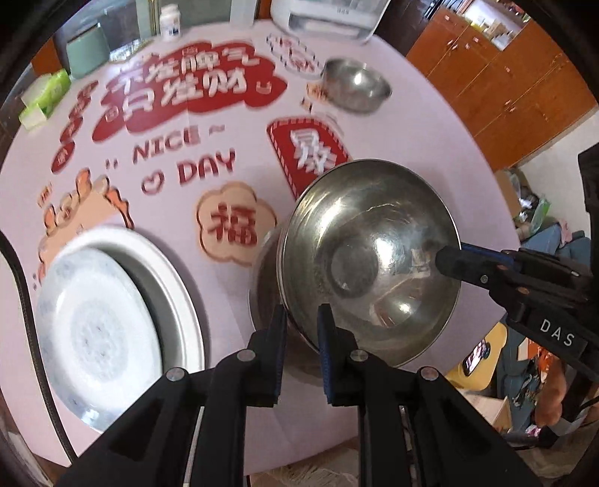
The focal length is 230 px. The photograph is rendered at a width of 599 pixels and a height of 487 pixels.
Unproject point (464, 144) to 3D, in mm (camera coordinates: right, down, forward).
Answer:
(388, -255, 386)

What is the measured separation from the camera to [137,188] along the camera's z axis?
0.210m

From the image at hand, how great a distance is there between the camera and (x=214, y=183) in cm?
23.1

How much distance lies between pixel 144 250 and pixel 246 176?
13.4 centimetres

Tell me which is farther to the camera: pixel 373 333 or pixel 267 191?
pixel 267 191

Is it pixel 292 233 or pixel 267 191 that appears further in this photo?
pixel 267 191

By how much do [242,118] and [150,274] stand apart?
22.5cm

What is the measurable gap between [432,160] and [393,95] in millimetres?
171

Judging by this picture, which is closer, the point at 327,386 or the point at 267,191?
the point at 327,386

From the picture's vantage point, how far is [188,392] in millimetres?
60

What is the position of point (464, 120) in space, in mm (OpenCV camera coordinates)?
(1323, -1066, 1235)

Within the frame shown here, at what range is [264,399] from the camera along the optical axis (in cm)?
6.7

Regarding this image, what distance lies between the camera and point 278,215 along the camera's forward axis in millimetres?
239

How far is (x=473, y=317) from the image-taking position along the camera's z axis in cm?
27.0

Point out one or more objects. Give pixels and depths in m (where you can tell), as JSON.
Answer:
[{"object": "white bottle", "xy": [170, 20]}, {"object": "white appliance", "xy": [325, 15]}, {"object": "pink table", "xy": [233, 112], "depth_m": 0.263}, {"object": "tissue pack", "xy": [46, 97]}, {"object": "green cup", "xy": [88, 52]}, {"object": "patterned white plate", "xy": [102, 318]}]

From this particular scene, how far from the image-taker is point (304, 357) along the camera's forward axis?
0.181 metres

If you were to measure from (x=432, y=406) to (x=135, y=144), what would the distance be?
36.0 cm

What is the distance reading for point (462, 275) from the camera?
0.115 meters
